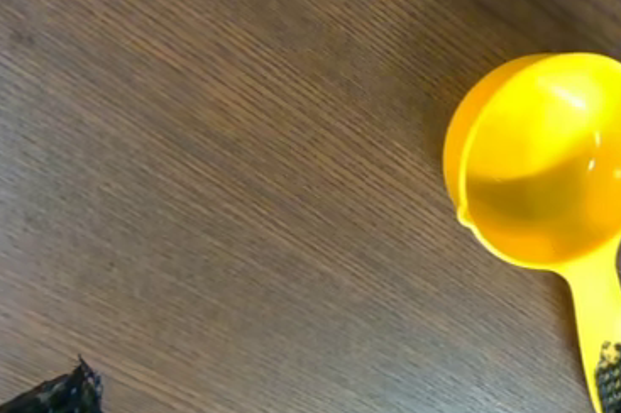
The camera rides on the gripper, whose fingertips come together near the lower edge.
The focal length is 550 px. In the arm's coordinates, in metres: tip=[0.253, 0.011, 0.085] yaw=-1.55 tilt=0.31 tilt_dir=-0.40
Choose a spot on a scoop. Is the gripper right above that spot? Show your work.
Scoop: pixel (555, 156)
Spot straight below the gripper: (327, 264)
Error right in the image: about 0.079 m
Error up in the image: about 0.038 m
Image right, in the arm's axes = (cos(yaw), sin(yaw)) = (cos(-1.55), sin(-1.55)) = (0.021, -1.000)
Image up, in the arm's axes = (-sin(yaw), cos(yaw)) = (1.000, 0.021)
Move = error right * image right + error up * image up = 0.079 * (0.021, -1.000) + 0.038 * (1.000, 0.021) = (0.040, -0.078) m
New position = tip + move = (0.253, 0.011) + (0.040, -0.078) = (0.293, -0.067) m
Length of the move = sqrt(0.040^2 + (-0.078)^2) = 0.088 m
Lined up (within 0.02 m)? 0.088 >= 0.02, so no
